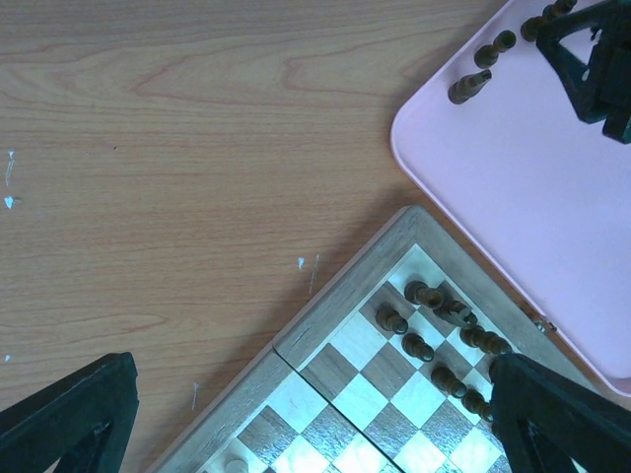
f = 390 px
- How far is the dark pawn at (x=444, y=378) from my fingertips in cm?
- 20.3 centimeters
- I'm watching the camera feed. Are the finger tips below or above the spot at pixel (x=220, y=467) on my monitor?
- above
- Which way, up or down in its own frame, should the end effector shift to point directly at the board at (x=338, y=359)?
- down
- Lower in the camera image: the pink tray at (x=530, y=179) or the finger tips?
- the finger tips
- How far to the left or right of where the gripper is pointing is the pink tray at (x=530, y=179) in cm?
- right 17.4 centimeters
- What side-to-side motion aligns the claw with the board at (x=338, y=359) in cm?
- right 1.7 centimeters
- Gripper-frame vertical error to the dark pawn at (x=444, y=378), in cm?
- down 12.9 centimeters
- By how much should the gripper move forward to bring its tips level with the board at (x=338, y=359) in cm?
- 13.4 centimeters
